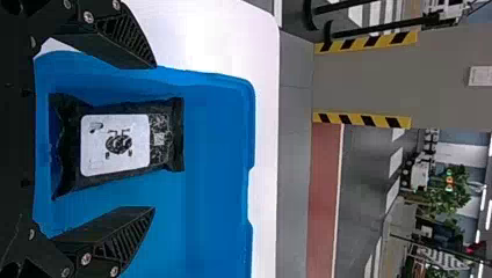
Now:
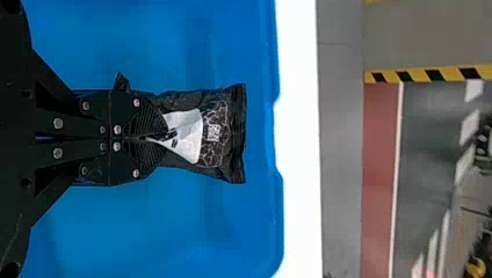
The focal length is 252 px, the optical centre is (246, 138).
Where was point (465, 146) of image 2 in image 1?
[394, 179]
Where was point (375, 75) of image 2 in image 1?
[321, 116]
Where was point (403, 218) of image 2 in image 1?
[343, 245]
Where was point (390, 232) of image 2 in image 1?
[331, 259]
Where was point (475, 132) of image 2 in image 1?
[400, 167]
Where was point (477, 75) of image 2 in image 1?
[398, 125]
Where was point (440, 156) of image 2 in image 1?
[374, 187]
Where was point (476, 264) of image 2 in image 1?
out of view
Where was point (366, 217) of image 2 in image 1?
[310, 245]
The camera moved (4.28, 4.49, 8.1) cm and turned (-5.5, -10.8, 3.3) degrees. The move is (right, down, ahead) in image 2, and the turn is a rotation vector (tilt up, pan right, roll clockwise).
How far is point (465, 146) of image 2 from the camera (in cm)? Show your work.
Match in image 1: (394, 179)
Lens distortion: small
Corrected for the turn = (394, 179) rotated by (5.5, 10.8, -3.3) degrees = (467, 147)
Shift in x = 467 - 465 = 2 px, too small to triangulate
Depth ≈ 581.4 cm
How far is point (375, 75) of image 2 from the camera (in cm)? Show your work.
Match in image 1: (321, 116)
Lens distortion: small
Corrected for the turn = (321, 116) rotated by (5.5, 10.8, -3.3) degrees = (376, 82)
Shift in y = 82 - 75 = 7 px, too small to triangulate
Depth ≈ 205.4 cm
